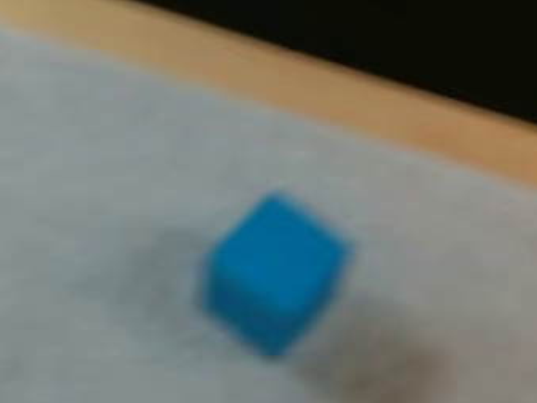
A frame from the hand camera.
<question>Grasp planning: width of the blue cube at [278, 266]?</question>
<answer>About 45 mm, judging by the image.</answer>
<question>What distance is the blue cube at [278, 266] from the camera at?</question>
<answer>Maybe 354 mm.</answer>
